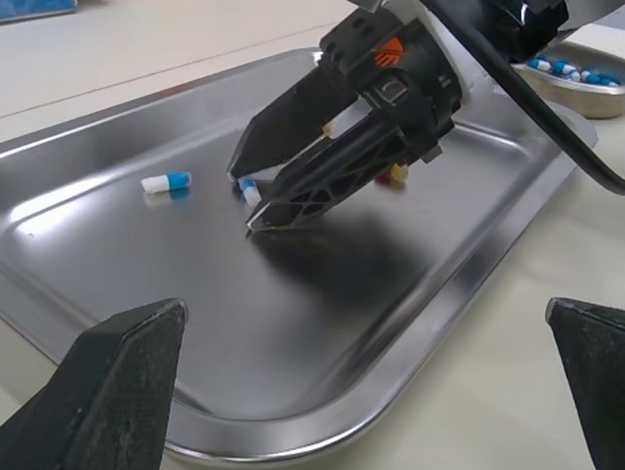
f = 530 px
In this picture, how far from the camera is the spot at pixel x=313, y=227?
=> 0.239 meters
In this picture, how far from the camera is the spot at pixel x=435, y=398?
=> 0.160 meters
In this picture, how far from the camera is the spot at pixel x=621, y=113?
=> 0.372 meters
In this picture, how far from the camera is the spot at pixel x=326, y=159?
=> 0.214 meters
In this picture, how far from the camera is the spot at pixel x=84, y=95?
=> 0.358 meters
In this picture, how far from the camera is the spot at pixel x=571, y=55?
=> 0.443 meters
